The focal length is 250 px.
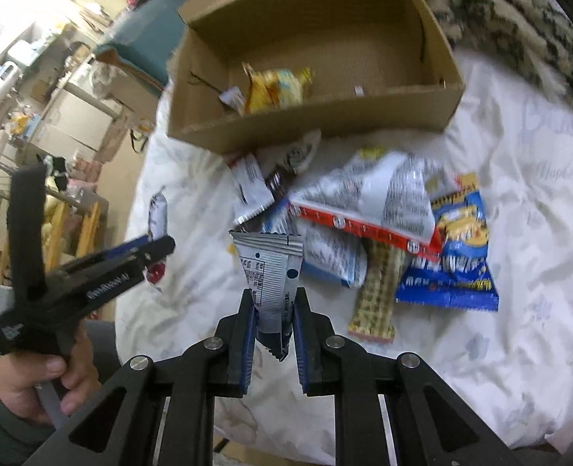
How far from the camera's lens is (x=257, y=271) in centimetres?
9.7

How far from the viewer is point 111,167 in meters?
1.64

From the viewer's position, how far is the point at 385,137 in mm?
217

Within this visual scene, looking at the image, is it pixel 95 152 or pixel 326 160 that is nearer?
pixel 326 160

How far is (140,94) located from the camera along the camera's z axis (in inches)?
28.21

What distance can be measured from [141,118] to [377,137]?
1.33m

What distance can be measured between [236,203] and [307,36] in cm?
26.1

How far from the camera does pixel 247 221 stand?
0.23 meters

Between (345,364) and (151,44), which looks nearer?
(345,364)

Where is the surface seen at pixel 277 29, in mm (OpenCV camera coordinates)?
(-8, -279, 253)

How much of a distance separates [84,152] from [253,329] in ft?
8.85

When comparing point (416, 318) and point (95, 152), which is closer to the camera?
point (416, 318)

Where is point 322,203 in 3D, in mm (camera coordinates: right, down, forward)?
(23, -19, 158)

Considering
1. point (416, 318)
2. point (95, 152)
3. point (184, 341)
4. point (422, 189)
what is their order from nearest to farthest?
point (422, 189)
point (416, 318)
point (184, 341)
point (95, 152)

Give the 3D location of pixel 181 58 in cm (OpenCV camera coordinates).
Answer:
(-12.5, -21.3, 22.5)

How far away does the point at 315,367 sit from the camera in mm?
66

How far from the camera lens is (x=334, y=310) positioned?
0.631 feet

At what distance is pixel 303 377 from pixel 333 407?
5.56 inches

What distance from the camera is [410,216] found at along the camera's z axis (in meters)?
0.13

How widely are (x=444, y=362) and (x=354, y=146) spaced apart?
21.1cm

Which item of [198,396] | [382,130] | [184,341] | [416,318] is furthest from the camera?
[184,341]

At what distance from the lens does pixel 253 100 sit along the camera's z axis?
0.756ft

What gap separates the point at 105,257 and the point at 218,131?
0.541 feet
